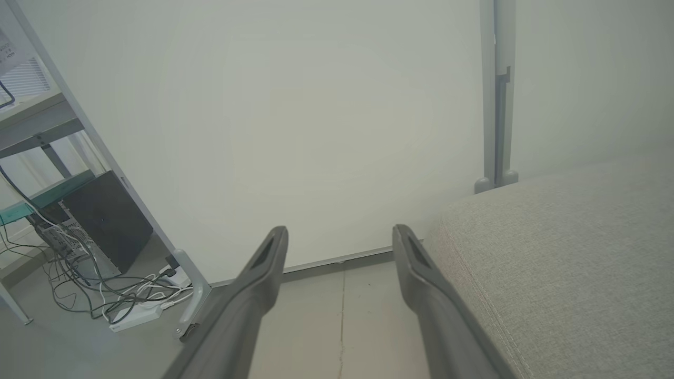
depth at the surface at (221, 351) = 6.0 cm.
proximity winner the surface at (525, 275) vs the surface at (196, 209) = The surface at (525, 275).
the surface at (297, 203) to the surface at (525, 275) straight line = 58.2 cm.
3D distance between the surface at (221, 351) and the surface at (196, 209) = 80.4 cm.
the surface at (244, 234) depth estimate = 80.8 cm.
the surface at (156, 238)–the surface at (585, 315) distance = 202.8 cm.
